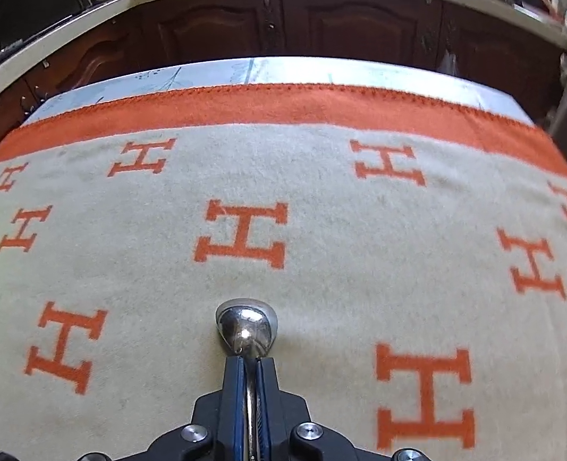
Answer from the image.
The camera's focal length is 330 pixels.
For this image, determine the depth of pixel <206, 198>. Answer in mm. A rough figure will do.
194
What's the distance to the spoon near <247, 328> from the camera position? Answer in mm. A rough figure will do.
129
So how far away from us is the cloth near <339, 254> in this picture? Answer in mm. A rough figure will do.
163
